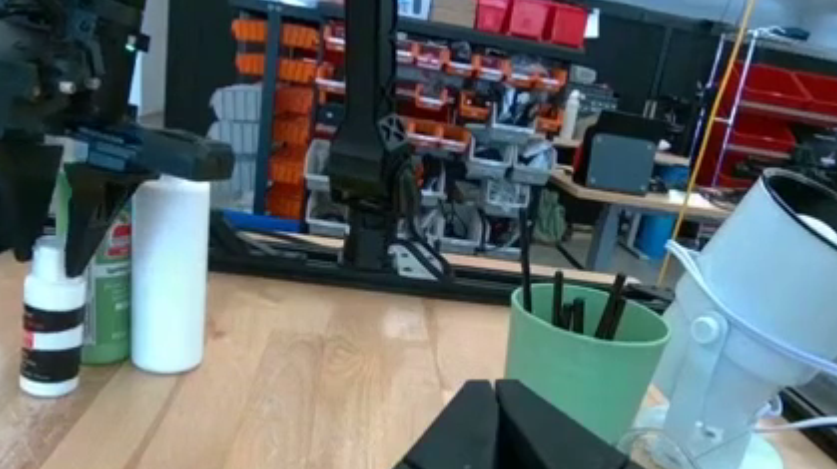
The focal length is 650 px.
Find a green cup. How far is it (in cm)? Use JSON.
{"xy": [586, 372], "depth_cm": 32.2}
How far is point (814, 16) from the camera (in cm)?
466.5
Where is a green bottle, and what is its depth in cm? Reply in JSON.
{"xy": [106, 344], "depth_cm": 44.4}
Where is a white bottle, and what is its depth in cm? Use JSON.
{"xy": [52, 292], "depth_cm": 38.5}
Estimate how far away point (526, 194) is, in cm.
221.5
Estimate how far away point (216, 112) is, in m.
2.528
